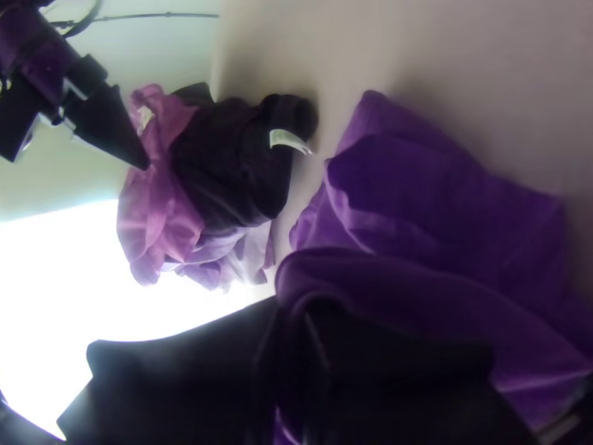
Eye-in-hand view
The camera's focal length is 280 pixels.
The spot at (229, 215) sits 289 millimetres from the camera.
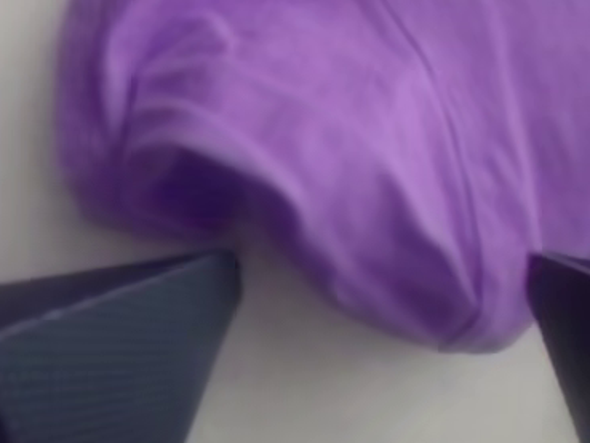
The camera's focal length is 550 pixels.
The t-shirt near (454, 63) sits 133 millimetres from the camera.
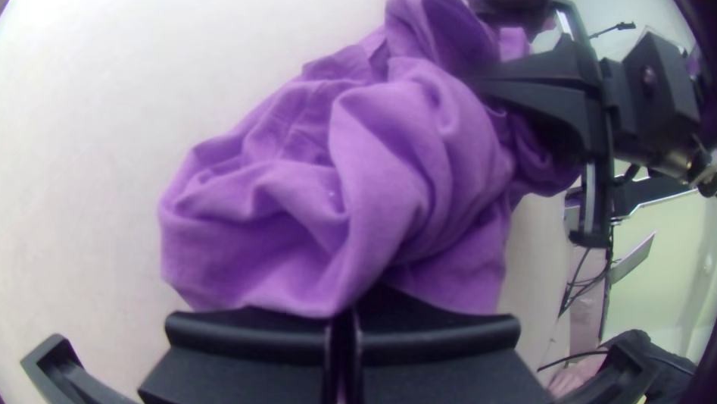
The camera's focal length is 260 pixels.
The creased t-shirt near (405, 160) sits 80 millimetres from the camera.
